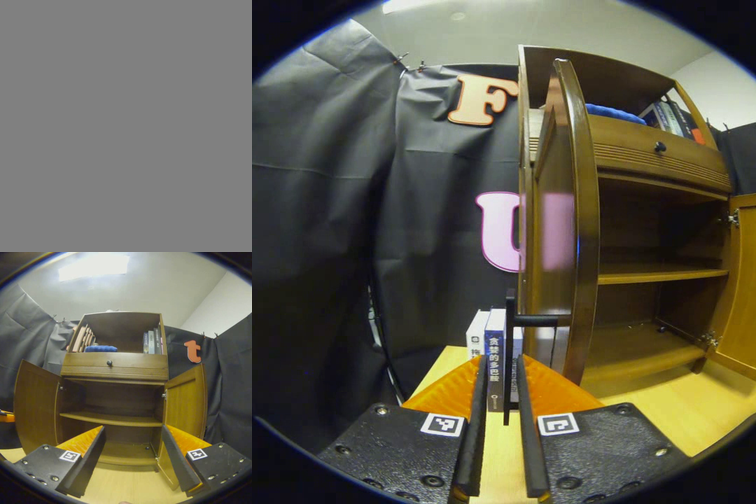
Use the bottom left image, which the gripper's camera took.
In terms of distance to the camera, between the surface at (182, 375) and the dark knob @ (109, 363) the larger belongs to the dark knob @ (109, 363).
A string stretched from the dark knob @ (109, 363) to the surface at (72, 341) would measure 0.34 m.
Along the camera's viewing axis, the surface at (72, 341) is 0.62 m out.
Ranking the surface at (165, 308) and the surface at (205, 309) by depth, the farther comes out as the surface at (165, 308).
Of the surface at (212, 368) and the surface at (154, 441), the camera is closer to the surface at (154, 441).
